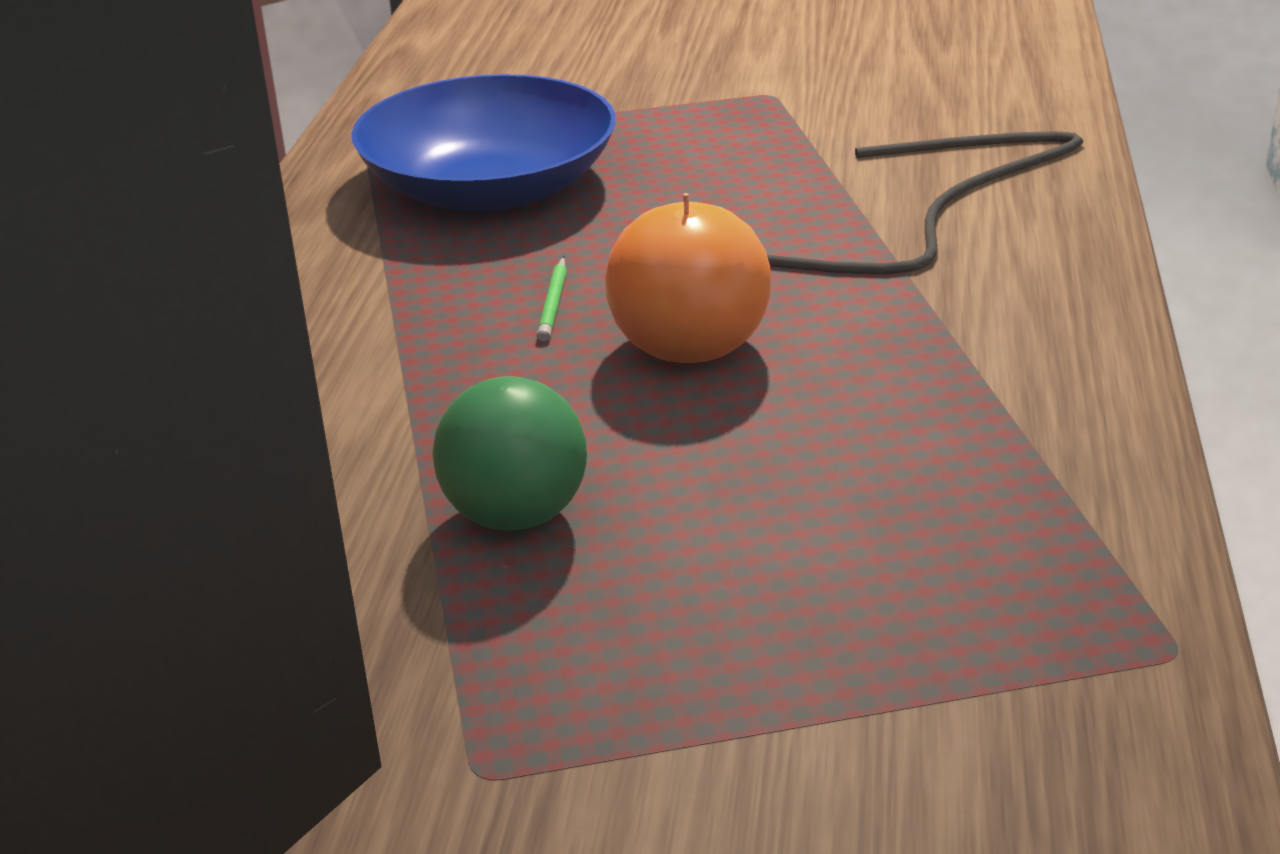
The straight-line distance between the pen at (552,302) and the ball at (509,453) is 8.4 in.
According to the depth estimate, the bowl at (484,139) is 41.9 in from the camera.
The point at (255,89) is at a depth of 14.3 in.
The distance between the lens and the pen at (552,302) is 34.9 in.
